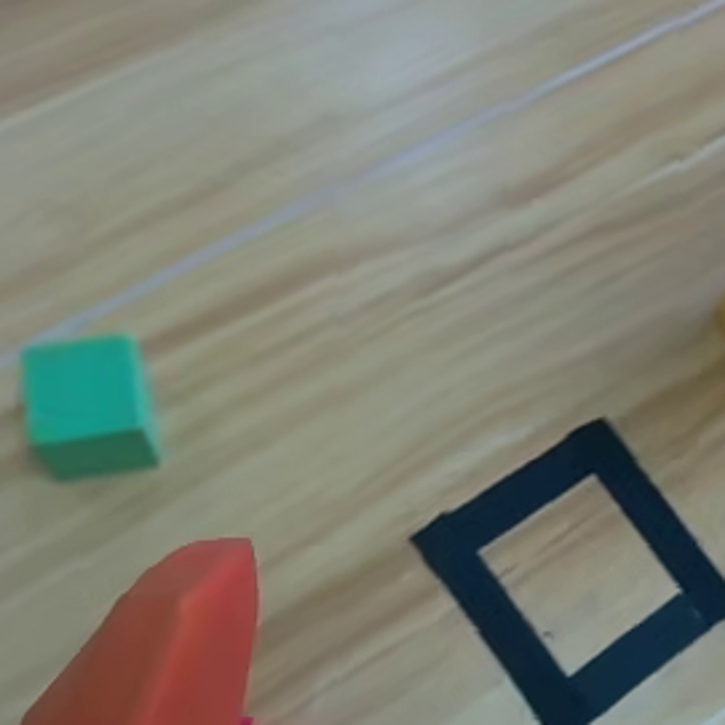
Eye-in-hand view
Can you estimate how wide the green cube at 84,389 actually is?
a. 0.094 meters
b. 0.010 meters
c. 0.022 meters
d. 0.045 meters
d
